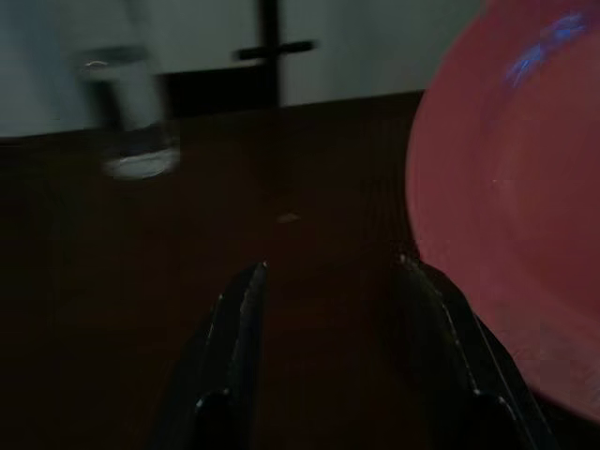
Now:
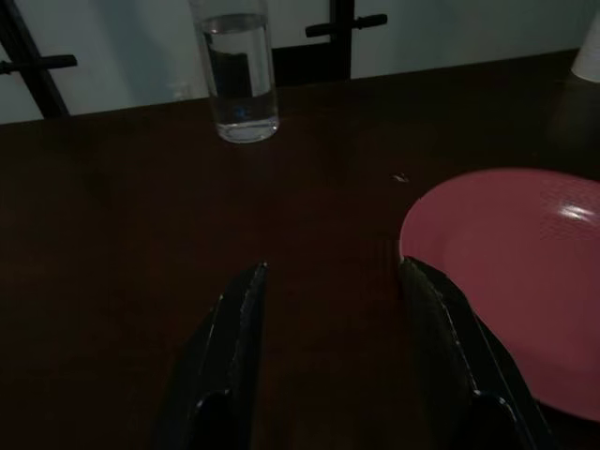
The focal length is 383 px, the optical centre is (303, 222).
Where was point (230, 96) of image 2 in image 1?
[113, 130]
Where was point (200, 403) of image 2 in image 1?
on the gripper
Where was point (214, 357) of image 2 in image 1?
on the gripper
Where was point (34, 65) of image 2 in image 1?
out of view
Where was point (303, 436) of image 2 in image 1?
out of view
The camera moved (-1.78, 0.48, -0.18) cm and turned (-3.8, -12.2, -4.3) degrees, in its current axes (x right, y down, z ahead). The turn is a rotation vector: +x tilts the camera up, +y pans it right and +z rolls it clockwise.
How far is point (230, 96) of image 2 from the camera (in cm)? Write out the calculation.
Same point in image 1: (113, 130)
Lens distortion: small
With the camera's turn undone = (113, 130) rotated by (3.8, 12.2, 4.3) degrees = (211, 100)
Disparity in x = 211 - 230 = -19 px
Pixels from centre = 211 - 303 = -92 px
Depth = (focal length · move right - pixels from centre · move ahead) / disparity = (383 · (-1.78) - (-92) · (-0.18)) / (-19) = (-681.74 - 16.56) / (-19) = -698.3 / (-19) = 36.8 cm
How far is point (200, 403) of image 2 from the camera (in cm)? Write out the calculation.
Same point in image 1: it moves with the camera, so can't triangulate
Depth by eye ≈ 6.3 cm
